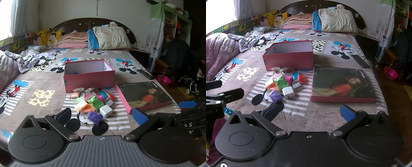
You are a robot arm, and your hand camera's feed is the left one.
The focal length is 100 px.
Prompt: Estimate the camera's range to the purple bag at [95, 117]. [m]
Response: Roughly 0.365 meters.

Prompt: Estimate the camera's range to the open pink box at [88, 76]. [m]
Response: Roughly 0.489 meters.

Prompt: Estimate the camera's range to the white charger cube at [106, 111]. [m]
Response: Roughly 0.387 meters.

